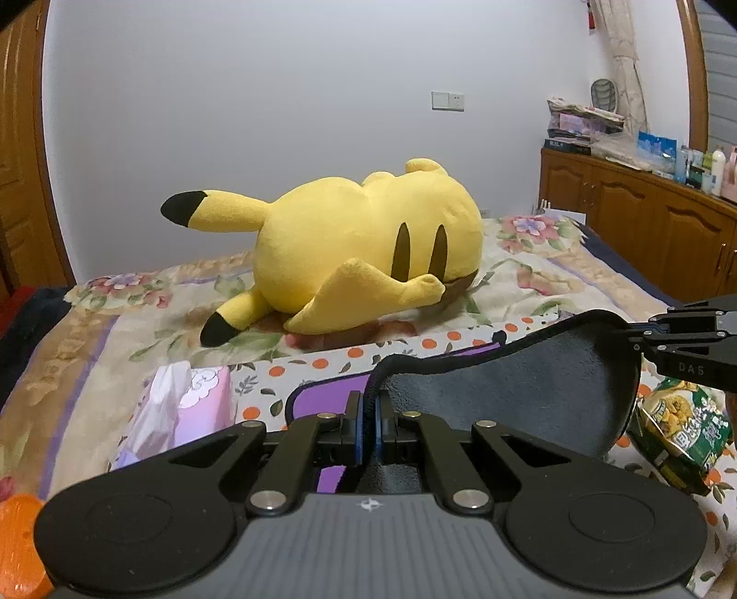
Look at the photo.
further back: the pink tissue pack at (184, 405) or the big yellow plush toy at (368, 249): The big yellow plush toy
est. distance the wooden cabinet at (645, 221) to the pink tissue pack at (184, 405): 160.3 cm
viewer distance to the spot at (523, 70): 133.0 cm
extra depth of the spot at (177, 169) over the spot at (320, 447): 113.3 cm
measured depth of the wooden cabinet at (645, 221): 105.1 cm
the spot at (166, 372) distance from viewpoint: 26.7 cm
camera-to-spot at (567, 489) distance: 5.7 cm
